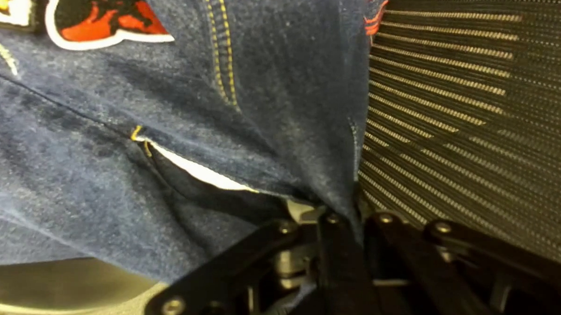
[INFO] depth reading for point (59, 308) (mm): 331
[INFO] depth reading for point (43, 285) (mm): 327
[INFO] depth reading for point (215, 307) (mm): 87
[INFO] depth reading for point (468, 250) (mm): 110
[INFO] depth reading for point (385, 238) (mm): 114
